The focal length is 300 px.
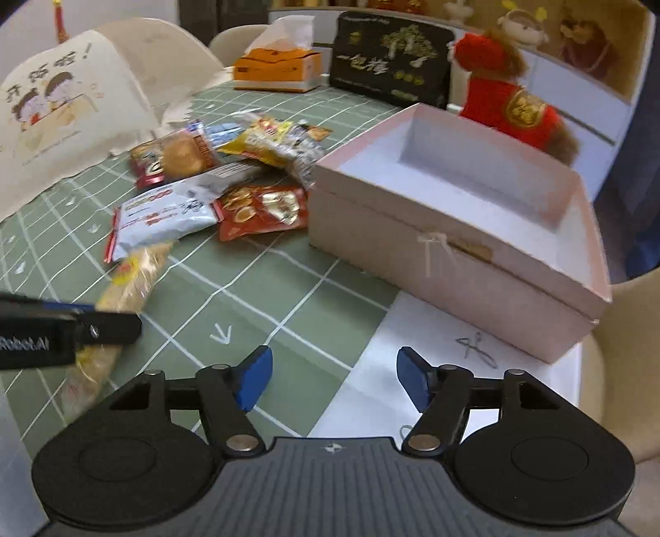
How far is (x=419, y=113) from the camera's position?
0.931ft

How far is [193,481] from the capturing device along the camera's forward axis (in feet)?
0.137

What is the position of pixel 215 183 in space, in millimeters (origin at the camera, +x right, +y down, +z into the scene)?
(-103, -83, 244)

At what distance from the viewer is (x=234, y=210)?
22.2 cm

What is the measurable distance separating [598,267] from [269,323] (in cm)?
20.7

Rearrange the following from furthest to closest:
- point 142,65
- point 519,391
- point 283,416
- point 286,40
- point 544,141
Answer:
point 142,65 → point 286,40 → point 544,141 → point 283,416 → point 519,391

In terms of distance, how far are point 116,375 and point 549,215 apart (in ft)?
1.314

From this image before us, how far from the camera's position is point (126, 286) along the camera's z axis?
0.485ft

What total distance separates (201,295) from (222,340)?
3.8cm

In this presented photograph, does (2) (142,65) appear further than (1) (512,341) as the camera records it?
Yes

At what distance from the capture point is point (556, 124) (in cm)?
27.5

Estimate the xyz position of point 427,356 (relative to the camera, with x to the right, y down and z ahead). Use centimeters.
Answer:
(5.4, 4.5, 16.9)

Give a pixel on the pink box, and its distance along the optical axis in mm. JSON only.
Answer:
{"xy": [453, 231], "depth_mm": 149}

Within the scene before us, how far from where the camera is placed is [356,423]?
0.143 m

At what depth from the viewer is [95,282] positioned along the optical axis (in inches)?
7.41

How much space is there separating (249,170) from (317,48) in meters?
1.300

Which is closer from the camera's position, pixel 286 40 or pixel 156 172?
pixel 156 172

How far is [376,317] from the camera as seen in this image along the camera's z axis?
18.5 centimetres
